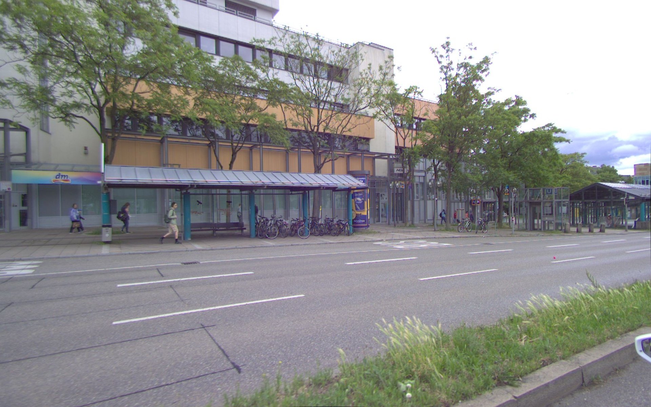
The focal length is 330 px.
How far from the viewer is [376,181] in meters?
35.4

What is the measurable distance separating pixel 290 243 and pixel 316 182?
4087 millimetres

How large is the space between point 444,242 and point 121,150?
21719mm

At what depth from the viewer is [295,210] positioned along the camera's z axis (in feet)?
99.4

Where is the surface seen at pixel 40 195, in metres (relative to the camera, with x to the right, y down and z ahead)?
(-17.81, -0.61, 20.71)

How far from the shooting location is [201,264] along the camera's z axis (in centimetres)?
980

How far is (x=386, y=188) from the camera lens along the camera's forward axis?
33.0m

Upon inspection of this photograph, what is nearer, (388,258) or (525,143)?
(388,258)

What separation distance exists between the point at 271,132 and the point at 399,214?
2148 cm

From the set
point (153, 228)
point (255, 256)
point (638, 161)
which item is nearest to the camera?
point (255, 256)

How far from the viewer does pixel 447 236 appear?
68.2 feet

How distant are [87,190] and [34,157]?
11.1 feet

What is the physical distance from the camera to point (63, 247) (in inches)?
481

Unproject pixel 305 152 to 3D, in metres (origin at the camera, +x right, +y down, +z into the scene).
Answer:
(-2.08, -4.77, 30.91)

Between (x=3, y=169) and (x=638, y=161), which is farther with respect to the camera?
(x=638, y=161)

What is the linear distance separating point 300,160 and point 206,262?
21289 millimetres

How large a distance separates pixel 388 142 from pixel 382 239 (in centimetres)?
2404

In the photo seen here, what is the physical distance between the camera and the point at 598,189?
40419 mm

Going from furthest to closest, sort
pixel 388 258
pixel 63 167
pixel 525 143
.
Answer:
pixel 525 143
pixel 63 167
pixel 388 258

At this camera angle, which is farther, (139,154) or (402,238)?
(139,154)

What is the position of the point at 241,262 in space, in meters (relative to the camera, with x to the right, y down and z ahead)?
(-2.59, 1.64, 10.04)

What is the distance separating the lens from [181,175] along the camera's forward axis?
15047 millimetres

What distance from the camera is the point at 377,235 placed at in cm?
1965
